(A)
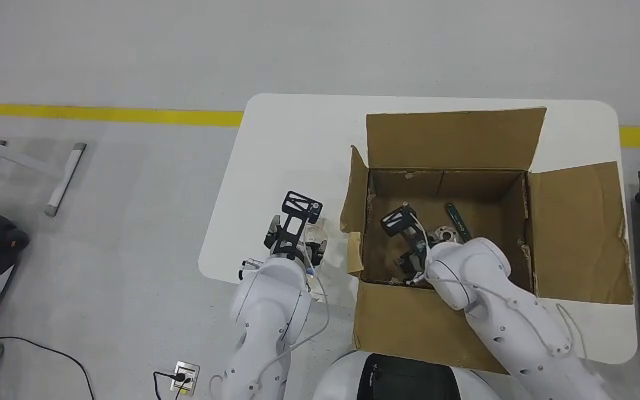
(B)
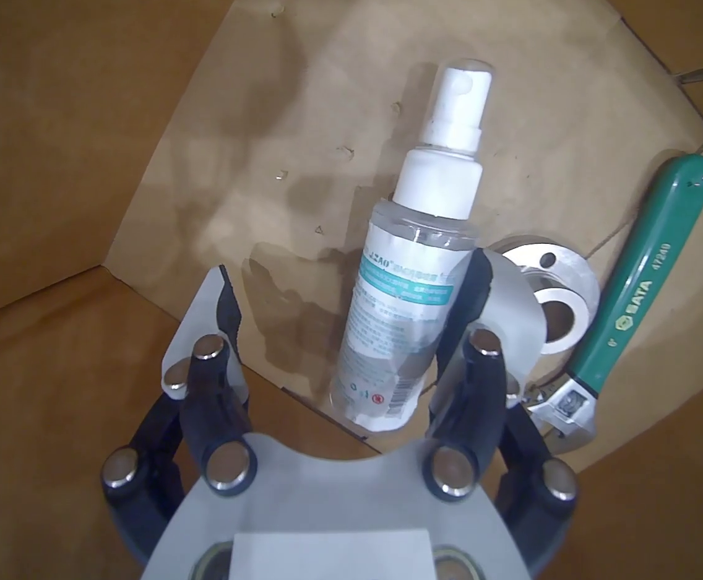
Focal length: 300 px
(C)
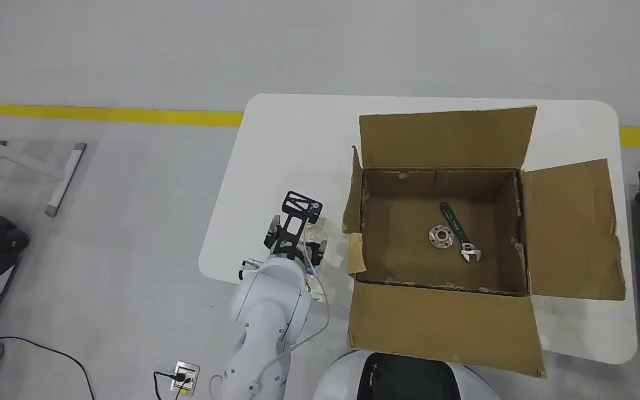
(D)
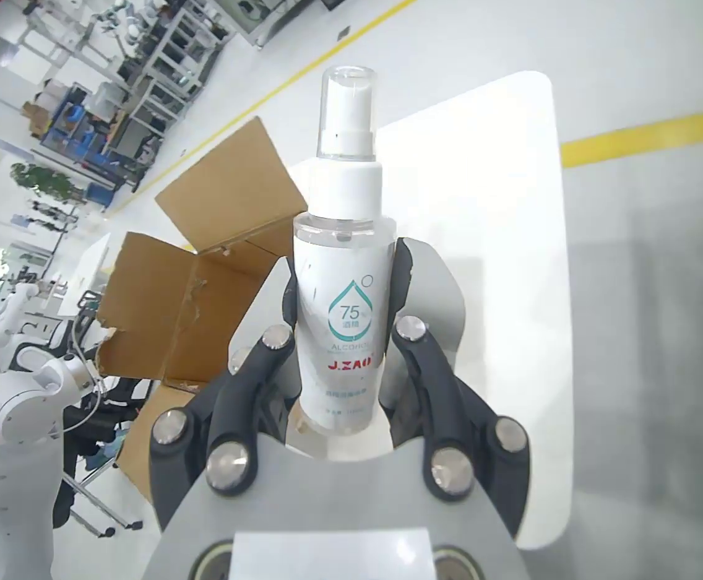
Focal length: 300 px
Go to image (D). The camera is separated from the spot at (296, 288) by 11.4 centimeters.
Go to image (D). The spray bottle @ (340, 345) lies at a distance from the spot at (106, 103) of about 584.5 centimeters.
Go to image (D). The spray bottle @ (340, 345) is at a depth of 11.4 centimeters.
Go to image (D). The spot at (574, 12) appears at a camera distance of 98.3 centimeters.
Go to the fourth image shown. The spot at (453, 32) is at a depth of 134.1 centimeters.
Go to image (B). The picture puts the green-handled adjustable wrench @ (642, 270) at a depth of 11.7 centimeters.
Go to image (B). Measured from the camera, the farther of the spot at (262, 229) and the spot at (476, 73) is the spot at (262, 229).
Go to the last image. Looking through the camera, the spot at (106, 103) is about 385.0 centimeters away.
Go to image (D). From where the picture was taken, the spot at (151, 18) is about 332.2 centimeters away.
